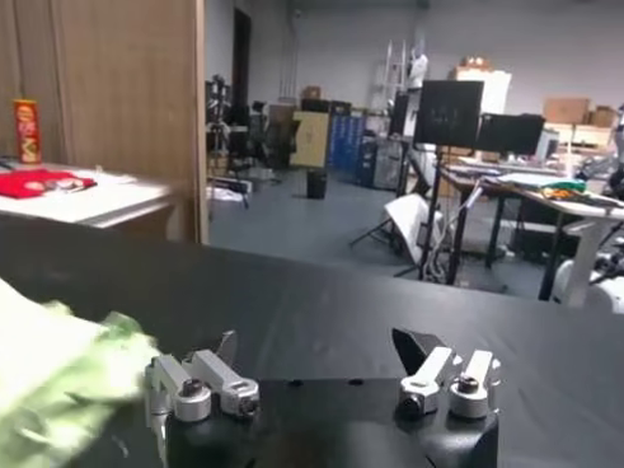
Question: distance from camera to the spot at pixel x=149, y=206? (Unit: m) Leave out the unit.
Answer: 1.11

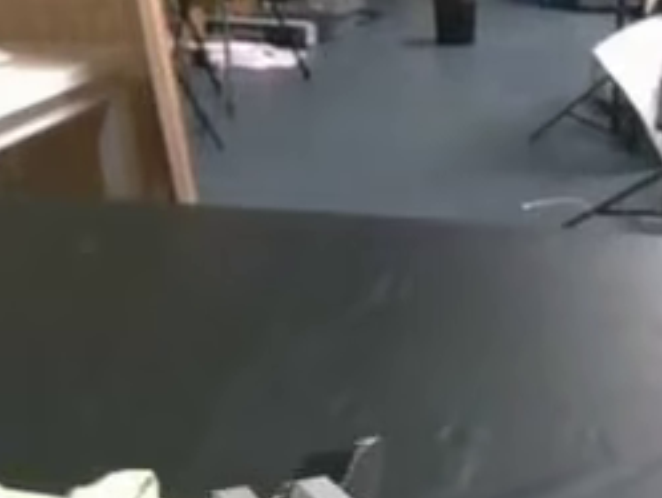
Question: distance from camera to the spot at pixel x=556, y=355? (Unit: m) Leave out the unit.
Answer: 0.46

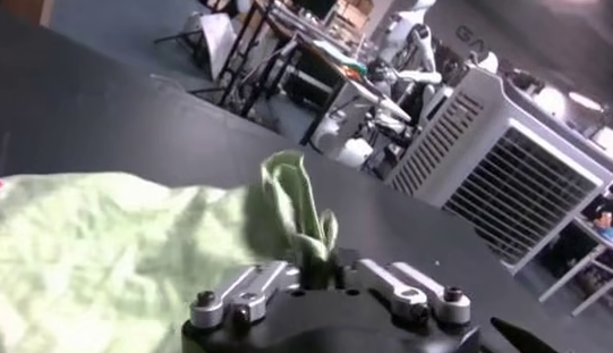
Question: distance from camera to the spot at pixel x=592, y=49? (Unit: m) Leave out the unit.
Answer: 6.47

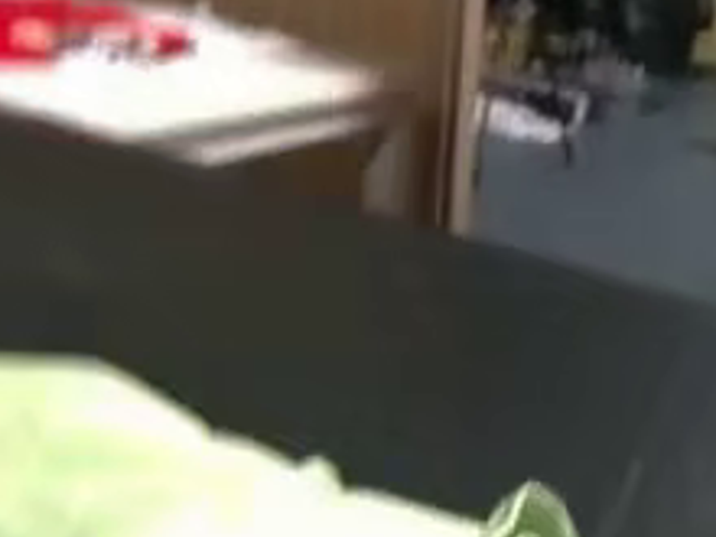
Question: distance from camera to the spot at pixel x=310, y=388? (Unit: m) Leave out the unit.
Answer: 0.46

